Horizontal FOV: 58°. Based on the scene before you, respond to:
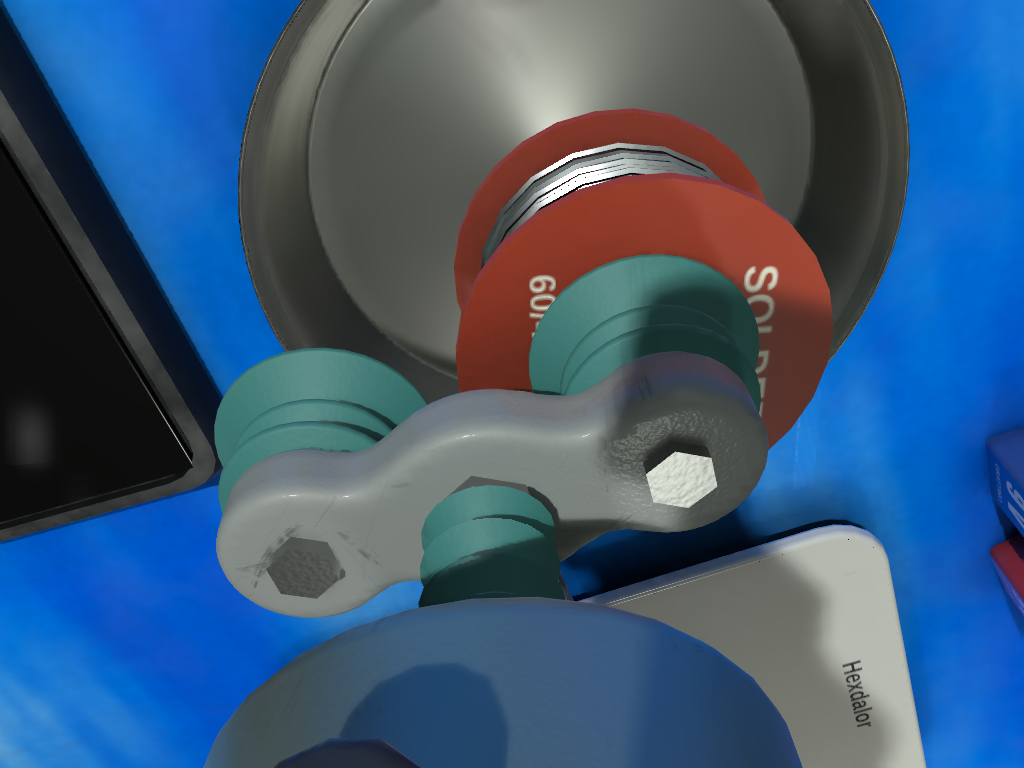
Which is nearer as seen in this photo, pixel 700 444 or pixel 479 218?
pixel 700 444

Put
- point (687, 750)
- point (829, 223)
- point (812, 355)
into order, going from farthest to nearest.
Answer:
point (829, 223) → point (812, 355) → point (687, 750)

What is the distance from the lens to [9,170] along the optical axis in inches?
8.50

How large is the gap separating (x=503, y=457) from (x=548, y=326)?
0.03 metres

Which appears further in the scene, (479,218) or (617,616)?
(479,218)

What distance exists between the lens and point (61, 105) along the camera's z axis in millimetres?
226

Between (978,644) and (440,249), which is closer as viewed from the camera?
(440,249)

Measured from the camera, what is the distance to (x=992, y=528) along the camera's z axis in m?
0.33

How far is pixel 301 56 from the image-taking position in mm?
192

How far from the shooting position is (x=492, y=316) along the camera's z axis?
0.13m

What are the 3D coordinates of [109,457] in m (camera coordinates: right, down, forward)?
(-0.114, 0.021, 0.262)

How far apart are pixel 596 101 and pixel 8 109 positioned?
0.443 ft

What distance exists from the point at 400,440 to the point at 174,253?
6.41 inches

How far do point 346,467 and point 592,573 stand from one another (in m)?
0.22

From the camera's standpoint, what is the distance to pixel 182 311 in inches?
10.19

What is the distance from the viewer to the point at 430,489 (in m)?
0.11

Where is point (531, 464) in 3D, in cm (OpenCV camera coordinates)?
(0.2, 1.0, 11.0)

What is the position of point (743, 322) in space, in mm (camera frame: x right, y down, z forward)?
(32, -8, 127)

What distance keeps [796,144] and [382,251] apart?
10.9 centimetres

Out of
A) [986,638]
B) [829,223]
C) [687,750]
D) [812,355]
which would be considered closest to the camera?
[687,750]

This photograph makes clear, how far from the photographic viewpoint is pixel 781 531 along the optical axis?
320 millimetres

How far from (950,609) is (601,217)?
0.970 ft

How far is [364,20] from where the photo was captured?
20.9 cm
